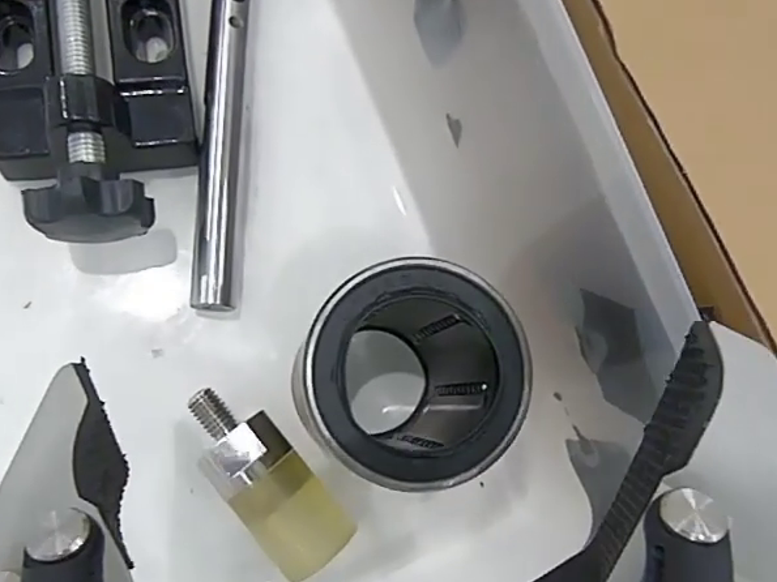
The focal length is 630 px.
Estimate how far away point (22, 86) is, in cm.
17.8
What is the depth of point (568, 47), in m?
0.119
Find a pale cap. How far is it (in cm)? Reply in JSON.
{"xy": [269, 486], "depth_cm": 17.3}
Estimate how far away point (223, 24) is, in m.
0.197
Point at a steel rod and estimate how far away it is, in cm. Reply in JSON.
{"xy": [225, 81], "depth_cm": 19.5}
